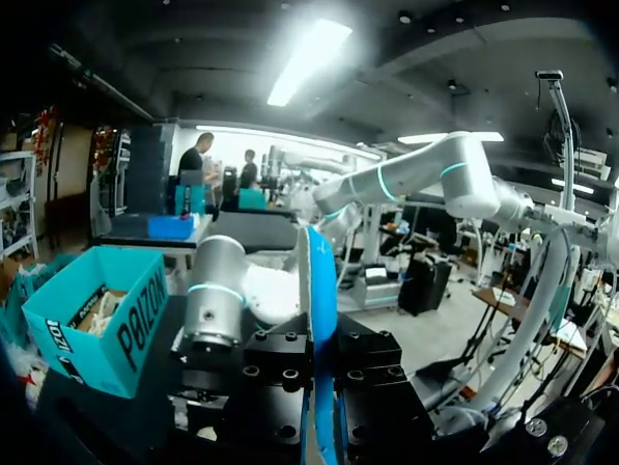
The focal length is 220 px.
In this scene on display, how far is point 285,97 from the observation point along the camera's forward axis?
267.1cm

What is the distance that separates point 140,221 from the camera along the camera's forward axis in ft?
4.04

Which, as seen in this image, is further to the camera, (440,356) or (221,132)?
(221,132)

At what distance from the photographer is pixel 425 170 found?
433mm

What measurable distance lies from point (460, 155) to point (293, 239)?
135.6 cm

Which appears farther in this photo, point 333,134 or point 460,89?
point 333,134

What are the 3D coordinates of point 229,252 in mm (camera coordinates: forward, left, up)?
(379, 145, -36)

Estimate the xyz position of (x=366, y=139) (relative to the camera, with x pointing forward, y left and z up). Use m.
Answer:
(5.022, -1.404, 2.334)

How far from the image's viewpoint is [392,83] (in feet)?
7.86

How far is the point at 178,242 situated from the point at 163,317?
833 mm

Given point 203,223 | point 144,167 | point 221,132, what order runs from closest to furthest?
point 144,167, point 203,223, point 221,132

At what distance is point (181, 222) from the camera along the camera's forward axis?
1279 millimetres

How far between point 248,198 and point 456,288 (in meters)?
3.33

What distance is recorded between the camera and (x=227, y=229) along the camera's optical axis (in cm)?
159.5

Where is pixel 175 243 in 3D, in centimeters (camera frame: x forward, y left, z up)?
(118.4, 83.5, -6.4)

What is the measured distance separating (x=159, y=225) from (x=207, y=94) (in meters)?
4.04

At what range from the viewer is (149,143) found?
1268 millimetres

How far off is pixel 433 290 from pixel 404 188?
6.331 feet

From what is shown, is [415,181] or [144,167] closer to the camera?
[415,181]

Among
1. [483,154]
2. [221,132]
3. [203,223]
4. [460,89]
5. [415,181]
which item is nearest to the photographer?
[483,154]

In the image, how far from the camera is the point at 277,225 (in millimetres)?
2001

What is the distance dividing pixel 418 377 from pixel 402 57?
9.028 ft

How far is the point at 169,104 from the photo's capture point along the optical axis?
3.58 m
